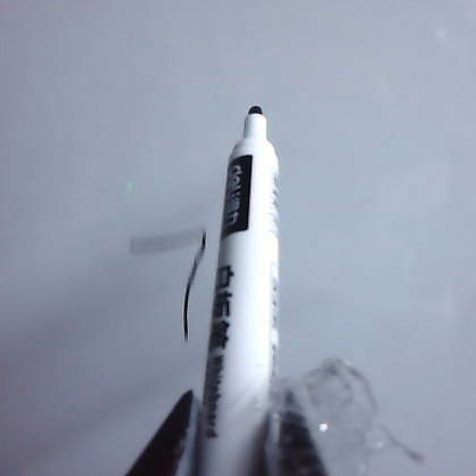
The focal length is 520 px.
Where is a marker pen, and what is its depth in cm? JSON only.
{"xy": [244, 336], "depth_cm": 10.0}
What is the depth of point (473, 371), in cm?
38.6
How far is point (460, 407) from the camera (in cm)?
39.7
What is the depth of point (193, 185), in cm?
39.3
